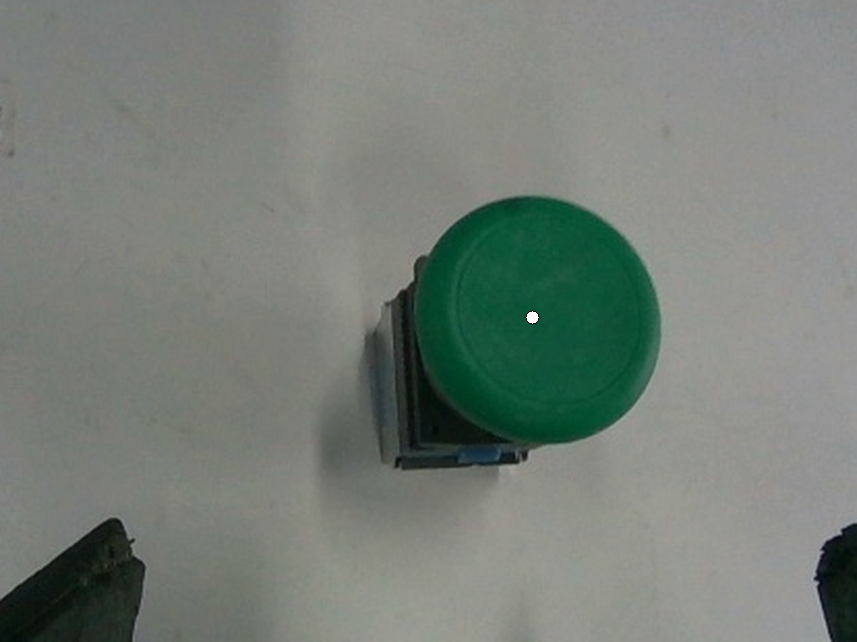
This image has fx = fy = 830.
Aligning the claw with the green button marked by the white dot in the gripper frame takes 9 mm right and 17 mm up.
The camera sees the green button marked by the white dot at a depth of 118 mm.
